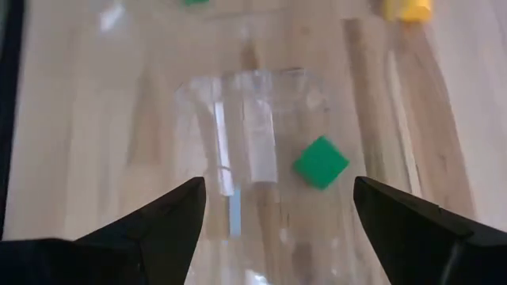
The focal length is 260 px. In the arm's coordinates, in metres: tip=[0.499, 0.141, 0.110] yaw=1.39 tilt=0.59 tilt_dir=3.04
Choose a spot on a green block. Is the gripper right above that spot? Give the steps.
Green block: pixel (322, 161)
Where the gripper would land: (278, 194)
Gap right in the image ≈ 0.031 m
Gap up in the image ≈ 0.023 m
Image right, in the arm's axes = (cos(yaw), sin(yaw)) = (cos(1.39), sin(1.39)) = (0.180, 0.984)
Image up, in the arm's axes = (-sin(yaw), cos(yaw)) = (-0.984, 0.180)
Move = gap right × image right + gap up × image up = 0.031 × (0.180, 0.984) + 0.023 × (-0.984, 0.180) = (-0.017, 0.035) m
Target = tip + move = (0.499, 0.141) + (-0.017, 0.035) = (0.482, 0.176) m
Distance to move = √((-0.017)² + 0.035²) = 0.039 m
Lined up (within 0.02 m)? 0.039 ≥ 0.02, so no
